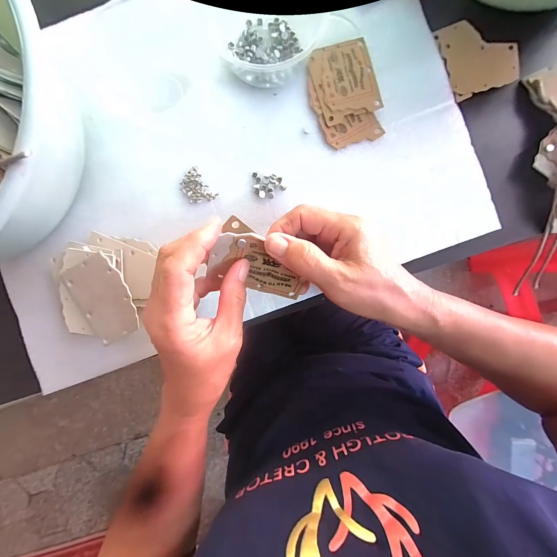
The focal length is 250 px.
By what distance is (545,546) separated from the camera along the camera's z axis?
123 millimetres

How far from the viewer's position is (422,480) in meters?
0.17

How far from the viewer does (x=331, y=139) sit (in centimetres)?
25.9

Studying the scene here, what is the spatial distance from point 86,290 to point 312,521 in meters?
0.28

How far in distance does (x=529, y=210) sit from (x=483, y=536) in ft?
0.97

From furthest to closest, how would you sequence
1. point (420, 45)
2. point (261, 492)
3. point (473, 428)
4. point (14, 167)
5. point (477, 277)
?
point (477, 277), point (473, 428), point (420, 45), point (261, 492), point (14, 167)

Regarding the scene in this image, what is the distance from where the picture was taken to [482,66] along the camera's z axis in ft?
0.87

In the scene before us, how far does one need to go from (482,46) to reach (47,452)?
5.725 feet

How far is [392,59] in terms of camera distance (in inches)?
10.11

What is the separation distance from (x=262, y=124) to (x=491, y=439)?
708mm

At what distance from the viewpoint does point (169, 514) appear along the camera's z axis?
8.33 inches

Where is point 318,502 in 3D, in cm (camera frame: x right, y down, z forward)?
(2.9, 16.2, 17.9)

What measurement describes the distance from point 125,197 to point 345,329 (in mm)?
358

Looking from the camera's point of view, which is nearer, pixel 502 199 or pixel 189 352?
pixel 189 352

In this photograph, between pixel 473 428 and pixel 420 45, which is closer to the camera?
pixel 420 45

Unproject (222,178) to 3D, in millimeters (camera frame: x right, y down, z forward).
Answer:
(-59, -106, 262)

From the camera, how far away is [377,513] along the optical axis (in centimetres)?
16.3

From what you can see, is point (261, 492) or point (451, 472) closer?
point (451, 472)

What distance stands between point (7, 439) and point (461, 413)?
1.70 meters

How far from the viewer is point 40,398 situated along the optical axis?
40.51 inches

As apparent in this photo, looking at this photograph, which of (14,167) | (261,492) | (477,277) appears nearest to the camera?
(14,167)

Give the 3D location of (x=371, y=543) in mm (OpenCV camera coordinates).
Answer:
(57, 162, 151)

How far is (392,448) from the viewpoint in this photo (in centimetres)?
19.9
